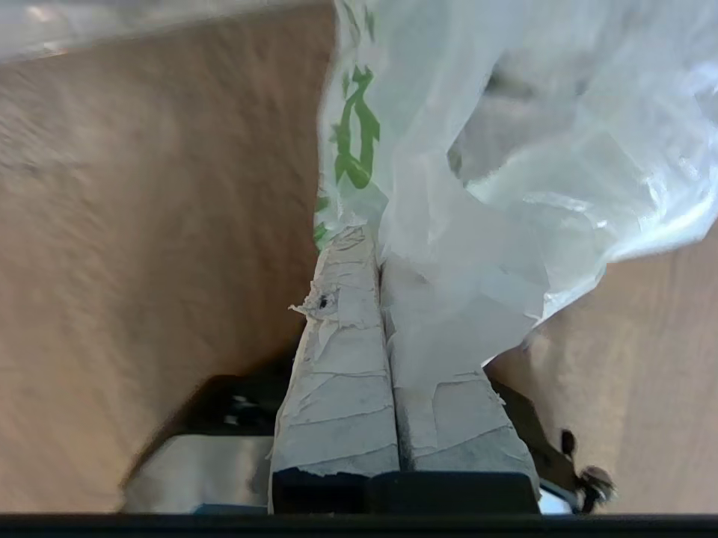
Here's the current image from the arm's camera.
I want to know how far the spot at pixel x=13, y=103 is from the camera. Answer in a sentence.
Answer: I'd say 57.3 centimetres.
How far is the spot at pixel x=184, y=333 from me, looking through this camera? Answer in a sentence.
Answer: The spot at pixel x=184, y=333 sits about 71.5 centimetres away.
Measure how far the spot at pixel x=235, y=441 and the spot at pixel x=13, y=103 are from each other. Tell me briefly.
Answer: Around 50.8 centimetres.
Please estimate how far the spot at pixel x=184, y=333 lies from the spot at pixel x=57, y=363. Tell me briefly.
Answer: Somewhere around 25.5 centimetres.
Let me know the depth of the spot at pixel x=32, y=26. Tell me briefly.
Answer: Maybe 53.3 centimetres.
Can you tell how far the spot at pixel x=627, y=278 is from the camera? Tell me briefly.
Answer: About 59.0 centimetres from the camera.
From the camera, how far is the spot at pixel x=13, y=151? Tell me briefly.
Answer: Depth: 60.2 centimetres.
